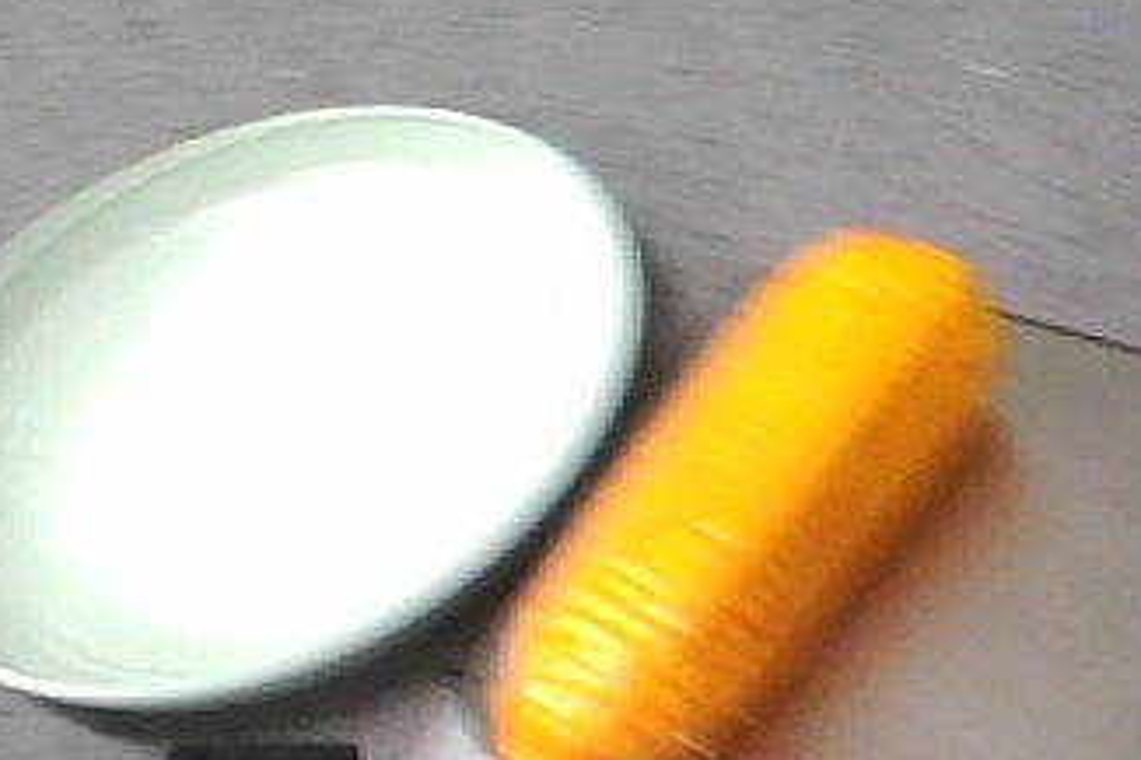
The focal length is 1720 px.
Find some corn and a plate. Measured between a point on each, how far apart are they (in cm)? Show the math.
Corn: at (831, 408), depth: about 32.1 cm
Plate: at (264, 394), depth: about 45.8 cm
Gap across the image: about 14.5 cm
Depth gap = 45.8 - 32.1 = 13.7 cm
Total distance = sqrt(gap across the image^2 + depth gap^2) = sqrt(14.5^2 + 13.7^2) = 19.9 cm
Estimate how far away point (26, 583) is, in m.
0.424
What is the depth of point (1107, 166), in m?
0.464
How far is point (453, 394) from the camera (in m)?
0.441
